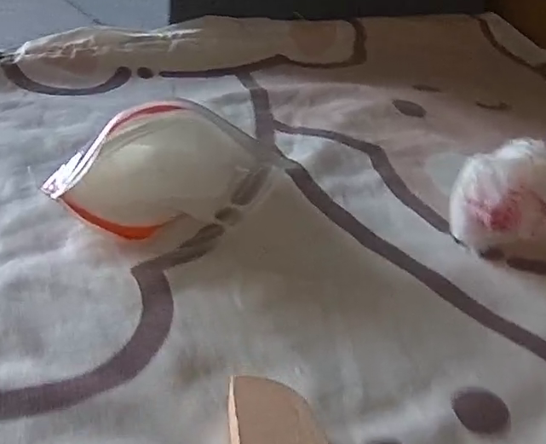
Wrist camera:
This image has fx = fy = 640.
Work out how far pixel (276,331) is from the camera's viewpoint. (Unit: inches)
Depth: 8.7in.
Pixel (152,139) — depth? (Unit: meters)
About 0.247m from the camera.
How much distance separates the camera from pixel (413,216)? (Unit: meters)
The camera is 0.303m from pixel (413,216).
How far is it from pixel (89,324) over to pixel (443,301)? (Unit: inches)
About 5.4in apart.
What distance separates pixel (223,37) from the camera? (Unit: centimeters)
It's 48.7cm away.
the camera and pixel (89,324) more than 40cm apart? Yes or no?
No.
